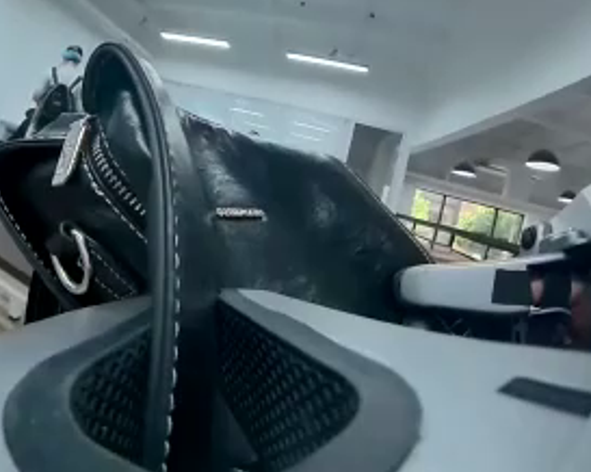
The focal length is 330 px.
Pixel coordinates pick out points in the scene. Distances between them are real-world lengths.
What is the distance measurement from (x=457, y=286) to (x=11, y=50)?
4894 millimetres

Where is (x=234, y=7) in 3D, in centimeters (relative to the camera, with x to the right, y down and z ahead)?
(-85.4, -377.9, 451.9)

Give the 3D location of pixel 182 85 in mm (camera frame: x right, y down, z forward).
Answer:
(-2107, -2858, 5565)

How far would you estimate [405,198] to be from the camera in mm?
7742

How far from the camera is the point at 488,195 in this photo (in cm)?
745.9

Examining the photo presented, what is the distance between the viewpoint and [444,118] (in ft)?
14.849

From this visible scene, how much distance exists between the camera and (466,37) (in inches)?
152.06

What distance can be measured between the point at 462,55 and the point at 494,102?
1.330 m

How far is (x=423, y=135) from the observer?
538.4 cm

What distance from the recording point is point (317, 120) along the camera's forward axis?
5708 millimetres

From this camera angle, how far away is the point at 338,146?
5778 millimetres

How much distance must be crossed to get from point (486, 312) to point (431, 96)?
5.792 meters

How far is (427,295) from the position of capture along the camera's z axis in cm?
21.1

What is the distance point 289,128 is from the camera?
573.0 centimetres

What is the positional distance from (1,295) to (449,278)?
2.038 metres

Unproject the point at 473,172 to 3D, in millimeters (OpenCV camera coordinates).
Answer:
(4005, -1214, 7248)

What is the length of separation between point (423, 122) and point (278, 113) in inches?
100.06

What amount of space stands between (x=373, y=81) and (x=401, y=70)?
1.874 feet
